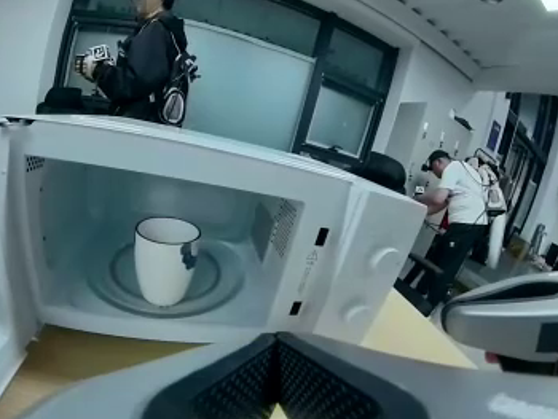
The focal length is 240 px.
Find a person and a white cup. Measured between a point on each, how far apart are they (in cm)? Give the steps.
Person: at (144, 54), depth: about 82.0 cm
White cup: at (168, 258), depth: about 24.2 cm
Offset across the image: about 83.7 cm
Depth offset = 82.0 - 24.2 = 57.8 cm
Total distance = sqrt(offset across the image^2 + depth offset^2) = sqrt(83.7^2 + 57.8^2) = 101.7 cm
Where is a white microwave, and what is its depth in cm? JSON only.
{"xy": [365, 244], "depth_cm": 23.5}
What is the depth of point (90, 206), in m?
0.361
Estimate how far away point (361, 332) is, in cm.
29.0
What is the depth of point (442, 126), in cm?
195.4
